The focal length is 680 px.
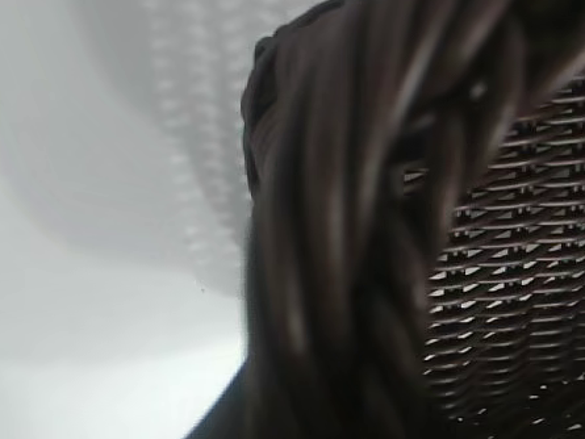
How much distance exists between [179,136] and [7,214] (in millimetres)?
58

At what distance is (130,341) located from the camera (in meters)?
0.238

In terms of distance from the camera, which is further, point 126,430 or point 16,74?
point 126,430

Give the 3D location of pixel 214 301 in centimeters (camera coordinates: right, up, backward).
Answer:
(-2.8, -2.9, -24.4)

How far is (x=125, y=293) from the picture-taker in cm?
23.3

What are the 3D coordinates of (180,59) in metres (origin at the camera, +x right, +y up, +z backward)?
(-0.035, 0.051, -0.218)

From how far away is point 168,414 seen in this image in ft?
0.821

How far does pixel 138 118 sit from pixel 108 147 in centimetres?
1.3

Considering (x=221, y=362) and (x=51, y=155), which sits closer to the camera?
(x=51, y=155)

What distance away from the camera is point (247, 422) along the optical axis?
0.086m

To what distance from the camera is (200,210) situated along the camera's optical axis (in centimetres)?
23.5

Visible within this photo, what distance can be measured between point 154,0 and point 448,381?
0.151 meters

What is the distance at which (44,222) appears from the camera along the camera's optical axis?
21.8cm

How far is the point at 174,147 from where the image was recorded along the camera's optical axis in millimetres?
226

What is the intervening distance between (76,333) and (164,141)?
0.231ft

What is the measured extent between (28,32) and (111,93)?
0.092ft

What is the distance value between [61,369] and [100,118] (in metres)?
0.085

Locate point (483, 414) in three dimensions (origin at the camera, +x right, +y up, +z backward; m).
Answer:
(0.064, -0.066, -0.226)

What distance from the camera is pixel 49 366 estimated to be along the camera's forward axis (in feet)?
0.756

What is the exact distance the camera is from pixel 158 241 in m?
0.232
